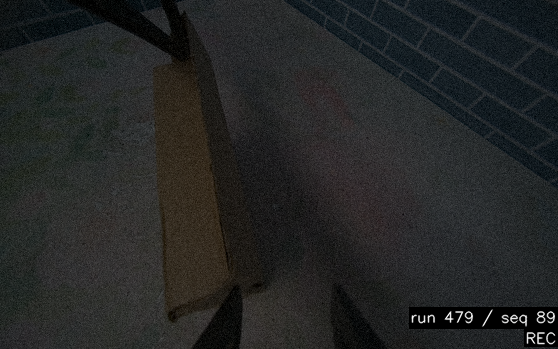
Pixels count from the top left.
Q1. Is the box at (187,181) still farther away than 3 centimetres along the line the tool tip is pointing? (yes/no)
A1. yes

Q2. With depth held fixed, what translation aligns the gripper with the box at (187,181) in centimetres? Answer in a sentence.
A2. The planar move that aligns the end effector with the box at (187,181) is 5.9 centimetres to the left and 3.3 centimetres up.

